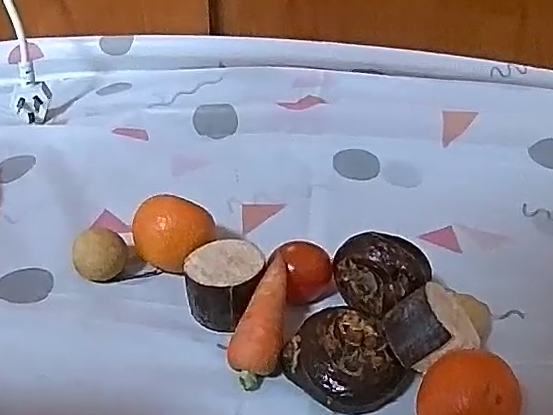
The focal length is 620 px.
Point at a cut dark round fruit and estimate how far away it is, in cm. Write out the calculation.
Location: (225, 268)
Edge pixels: (197, 321), (238, 239)
Apparent size = √((238 − 197)² + (321 − 239)²) = 92 px
Real size ≈ 4.1 cm
Distance = focal length × real size ÷ apparent size = 620 × 4.1 ÷ 92 = 27.6 cm
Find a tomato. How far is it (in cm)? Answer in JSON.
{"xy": [308, 268], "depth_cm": 27.3}
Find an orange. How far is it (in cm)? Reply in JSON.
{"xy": [469, 399], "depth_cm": 20.5}
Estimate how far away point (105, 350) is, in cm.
25.1
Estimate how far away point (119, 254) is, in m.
0.28
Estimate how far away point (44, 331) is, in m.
0.26
